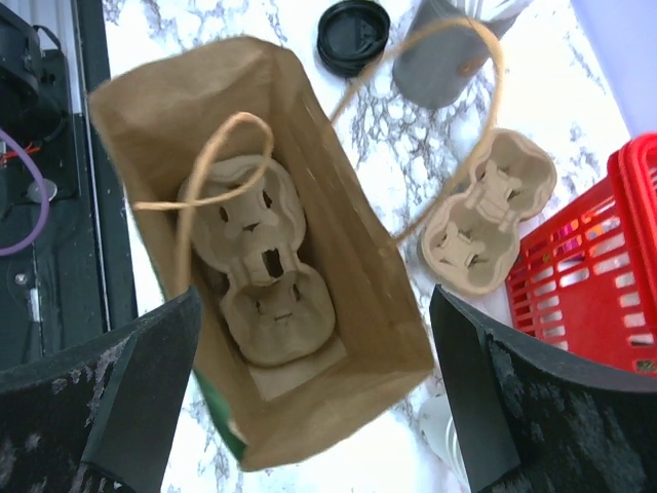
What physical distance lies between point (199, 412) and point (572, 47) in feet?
2.42

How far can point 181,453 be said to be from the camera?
41.5 cm

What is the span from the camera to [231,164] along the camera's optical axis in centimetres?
35.2

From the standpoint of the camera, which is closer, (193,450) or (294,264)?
(294,264)

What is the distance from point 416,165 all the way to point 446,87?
10.6 centimetres

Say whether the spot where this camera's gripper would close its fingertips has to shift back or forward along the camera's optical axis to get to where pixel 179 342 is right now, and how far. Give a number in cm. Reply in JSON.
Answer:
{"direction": "back", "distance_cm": 2.1}

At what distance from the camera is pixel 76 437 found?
0.08 m

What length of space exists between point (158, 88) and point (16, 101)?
0.910 ft

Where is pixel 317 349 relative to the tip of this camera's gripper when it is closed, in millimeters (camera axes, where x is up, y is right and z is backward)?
(-91, -9, -293)

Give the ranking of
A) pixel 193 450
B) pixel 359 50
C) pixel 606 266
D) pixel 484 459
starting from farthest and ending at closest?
pixel 359 50 → pixel 193 450 → pixel 606 266 → pixel 484 459

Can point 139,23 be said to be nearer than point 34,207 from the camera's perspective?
No

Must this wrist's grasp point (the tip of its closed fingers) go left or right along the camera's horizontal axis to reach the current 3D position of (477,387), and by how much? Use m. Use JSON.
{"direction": "right", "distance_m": 0.044}

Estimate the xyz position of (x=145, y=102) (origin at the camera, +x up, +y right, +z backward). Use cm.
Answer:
(8.5, -10.8, -23.2)

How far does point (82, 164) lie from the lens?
473 millimetres

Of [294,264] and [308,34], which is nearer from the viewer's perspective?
[294,264]

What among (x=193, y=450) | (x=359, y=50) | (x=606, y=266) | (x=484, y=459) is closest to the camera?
(x=484, y=459)

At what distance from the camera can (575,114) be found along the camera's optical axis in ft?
1.94

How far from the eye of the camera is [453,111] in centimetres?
56.4

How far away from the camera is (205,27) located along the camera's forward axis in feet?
1.79

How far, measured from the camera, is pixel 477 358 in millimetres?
103

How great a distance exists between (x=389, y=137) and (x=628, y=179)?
304 mm

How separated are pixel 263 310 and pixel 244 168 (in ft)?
0.49

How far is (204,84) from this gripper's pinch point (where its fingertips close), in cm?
16.9

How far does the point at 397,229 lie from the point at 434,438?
0.790 feet

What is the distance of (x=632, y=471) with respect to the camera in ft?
0.18

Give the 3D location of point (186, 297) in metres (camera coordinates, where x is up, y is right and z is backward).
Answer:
(-0.017, -0.050, -0.138)

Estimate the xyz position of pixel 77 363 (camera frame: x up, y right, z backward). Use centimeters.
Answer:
(-2.4, -5.3, -8.4)
